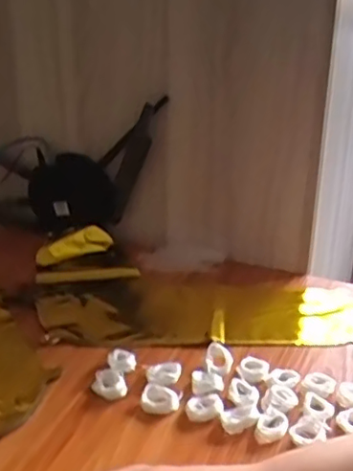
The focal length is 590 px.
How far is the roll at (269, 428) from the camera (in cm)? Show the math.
Opposite edges: (269, 406), (269, 443)
Real span: about 3.1 cm
Span in the image = 443 - 406 = 37 px
Distance from the camera = focal length * real span / span in the image = 590 * 3.1 / 37 = 49.4 cm
